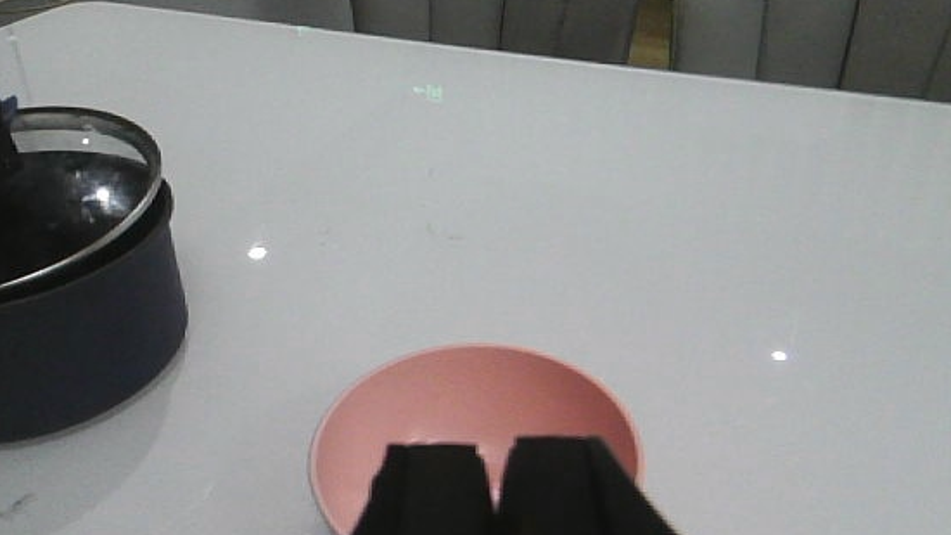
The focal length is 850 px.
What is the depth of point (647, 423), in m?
0.444
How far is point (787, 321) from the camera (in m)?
0.520
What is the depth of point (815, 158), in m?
0.712
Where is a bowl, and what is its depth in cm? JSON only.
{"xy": [478, 395], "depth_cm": 41.1}
